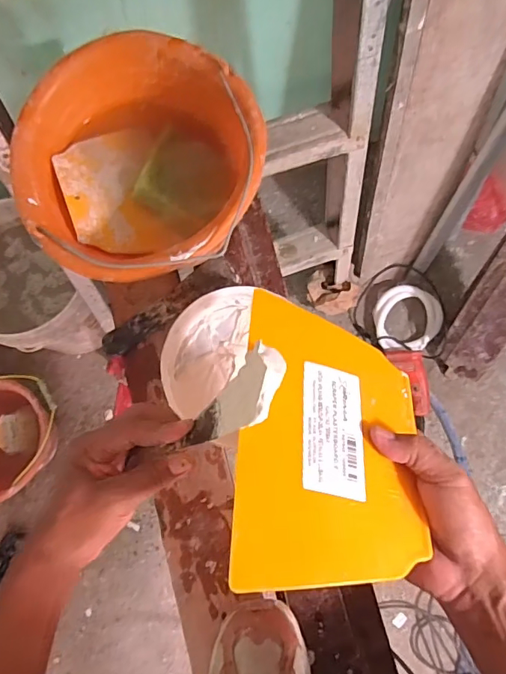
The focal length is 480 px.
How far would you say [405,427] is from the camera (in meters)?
0.39

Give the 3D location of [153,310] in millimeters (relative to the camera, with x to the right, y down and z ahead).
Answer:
(-124, -33, 600)

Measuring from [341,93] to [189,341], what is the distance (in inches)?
17.39

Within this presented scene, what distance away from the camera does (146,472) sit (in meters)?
0.38

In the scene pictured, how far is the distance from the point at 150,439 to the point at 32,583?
5.10 inches

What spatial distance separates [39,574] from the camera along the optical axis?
1.168ft

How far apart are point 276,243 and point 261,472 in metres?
0.82

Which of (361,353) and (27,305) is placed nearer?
(361,353)

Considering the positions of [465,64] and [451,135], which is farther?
[451,135]

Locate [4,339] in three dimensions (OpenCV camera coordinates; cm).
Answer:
(-52.7, 0.6, 102.6)

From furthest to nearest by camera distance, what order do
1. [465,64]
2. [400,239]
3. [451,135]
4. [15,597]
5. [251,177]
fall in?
[400,239]
[451,135]
[465,64]
[251,177]
[15,597]

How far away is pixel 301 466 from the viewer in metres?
0.33

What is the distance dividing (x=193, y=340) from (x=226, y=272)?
0.317ft

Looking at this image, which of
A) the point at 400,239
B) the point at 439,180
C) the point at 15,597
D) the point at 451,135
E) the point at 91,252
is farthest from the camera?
the point at 400,239

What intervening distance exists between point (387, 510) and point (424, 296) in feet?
3.39

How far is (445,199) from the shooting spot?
1.08m

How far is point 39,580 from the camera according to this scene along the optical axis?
35.5 centimetres

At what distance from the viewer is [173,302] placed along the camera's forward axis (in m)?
0.60

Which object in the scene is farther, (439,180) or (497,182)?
(497,182)

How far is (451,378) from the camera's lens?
1.30 meters

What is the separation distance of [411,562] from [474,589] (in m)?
0.06

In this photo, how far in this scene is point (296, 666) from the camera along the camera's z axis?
495mm

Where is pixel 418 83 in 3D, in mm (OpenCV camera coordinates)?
(268, -412, 788)
